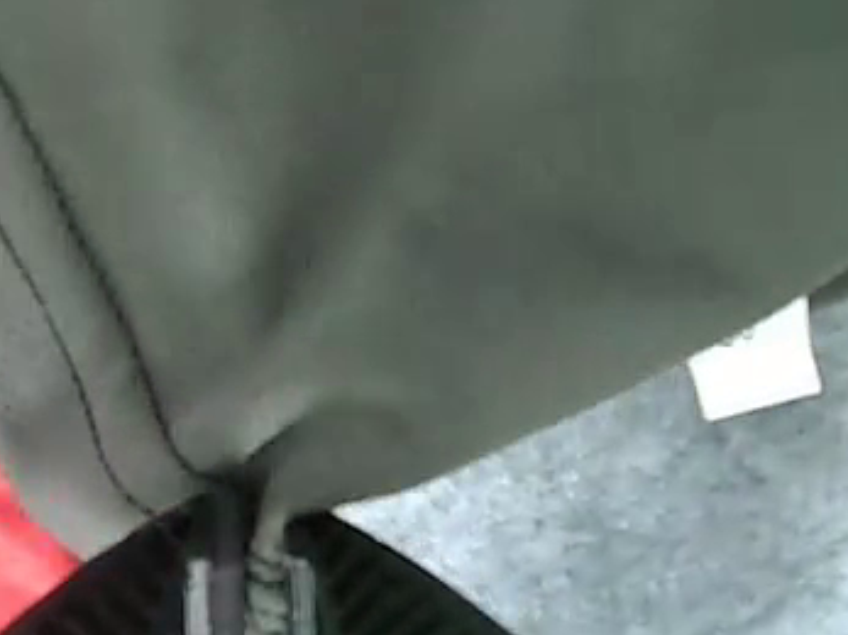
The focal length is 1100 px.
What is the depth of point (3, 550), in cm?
14.5
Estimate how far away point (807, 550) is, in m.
0.21
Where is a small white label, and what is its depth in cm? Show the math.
Position in the image: (758, 370)
Opposite edges: (692, 376), (810, 347)
Span in pixels = √((810 − 692)² + (376 − 347)²) = 122 px
Actual span ≈ 1.9 cm
Depth = focal length × actual span ÷ span in pixels = 1100 × 1.9 ÷ 122 = 17.1 cm
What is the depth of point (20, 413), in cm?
12.7
